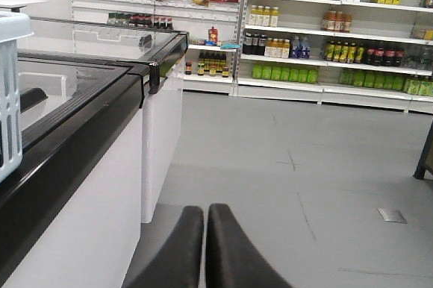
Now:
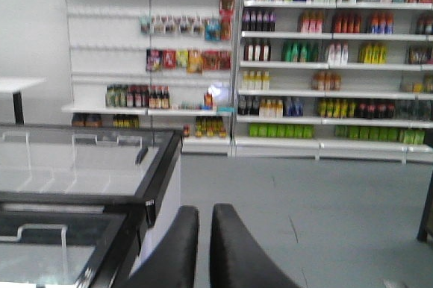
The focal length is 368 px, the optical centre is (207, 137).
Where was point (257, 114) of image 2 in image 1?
[262, 54]
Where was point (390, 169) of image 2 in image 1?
[391, 117]
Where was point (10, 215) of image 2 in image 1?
hidden
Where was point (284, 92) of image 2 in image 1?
[292, 30]
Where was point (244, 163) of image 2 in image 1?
[245, 102]
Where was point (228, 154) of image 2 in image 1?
[229, 94]
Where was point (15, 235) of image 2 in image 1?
hidden
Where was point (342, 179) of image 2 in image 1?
[343, 122]
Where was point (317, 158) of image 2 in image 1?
[319, 103]
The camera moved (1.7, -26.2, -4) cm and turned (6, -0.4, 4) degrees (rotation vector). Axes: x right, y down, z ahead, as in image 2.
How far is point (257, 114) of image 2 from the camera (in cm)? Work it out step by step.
In image 1: (262, 54)
Lens distortion: small
With the camera's turn undone = (262, 54) rotated by (-6, 0.4, -4) degrees = (259, 90)
Parallax in y = 90 - 114 = -24 px
Pixels from centre = 90 - 137 = -47 px
Depth = (focal length * move down - pixels from centre * move ahead) / parallax = (368 * (-26.2) - (-47) * (-4)) / (-24) = (-9641.6 - 188) / (-24) = -9829.6 / (-24) = 409.6 cm
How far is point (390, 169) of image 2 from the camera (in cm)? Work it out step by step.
In image 1: (391, 117)
Lens distortion: small
With the camera's turn undone = (391, 117) rotated by (-6, 0.4, -4) degrees = (393, 143)
Parallax in y = 143 - 169 = -26 px
Pixels from centre = 143 - 137 = 6 px
Depth = (focal length * move down - pixels from centre * move ahead) / parallax = (368 * (-26.2) - 6 * (-4)) / (-26) = (-9641.6 - (-24)) / (-26) = -9617.6 / (-26) = 369.9 cm
